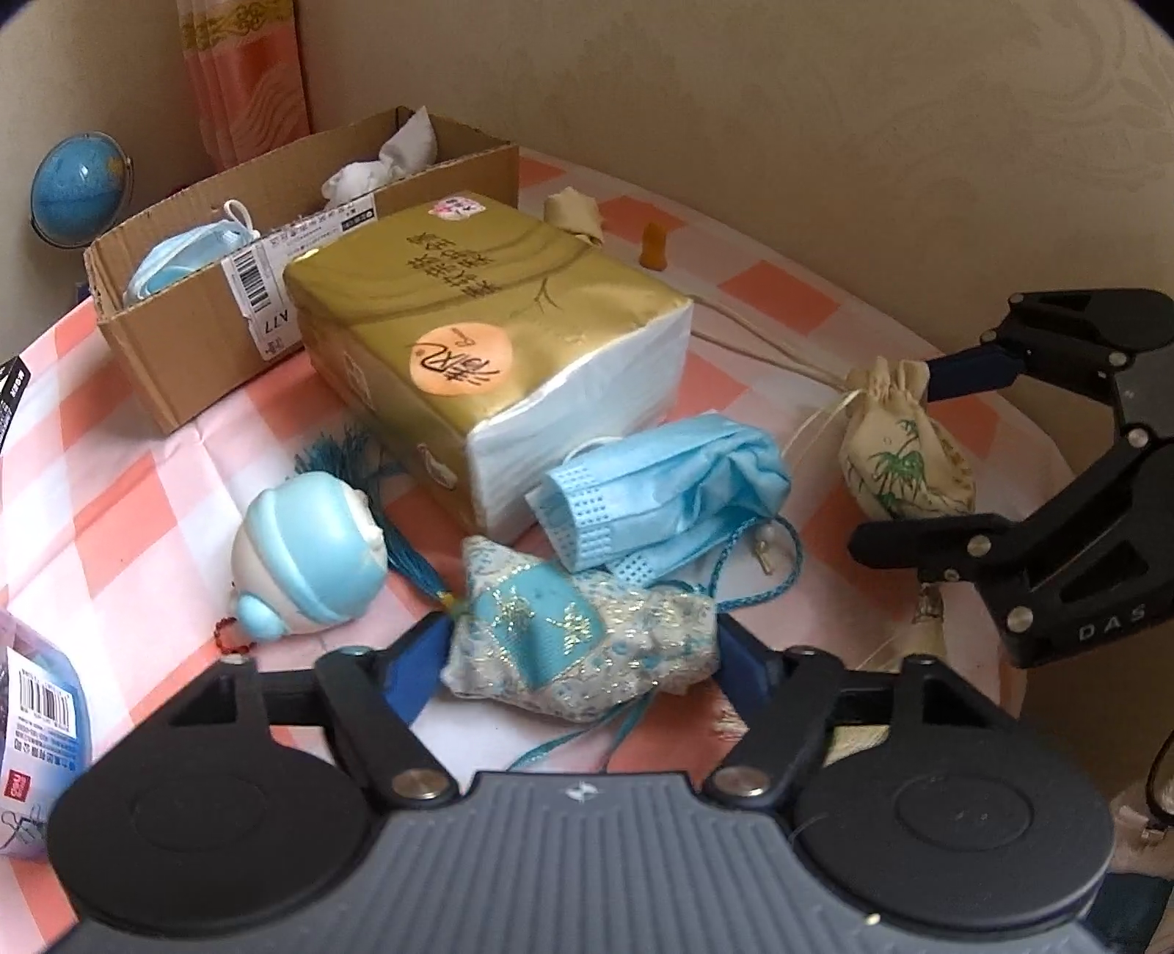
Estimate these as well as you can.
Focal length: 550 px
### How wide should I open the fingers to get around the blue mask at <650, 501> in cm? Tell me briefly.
That'd be about 4.3cm.

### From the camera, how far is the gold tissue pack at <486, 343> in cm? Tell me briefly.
Close to 15.1cm.

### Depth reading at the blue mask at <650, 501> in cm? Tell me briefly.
15.8cm from the camera.

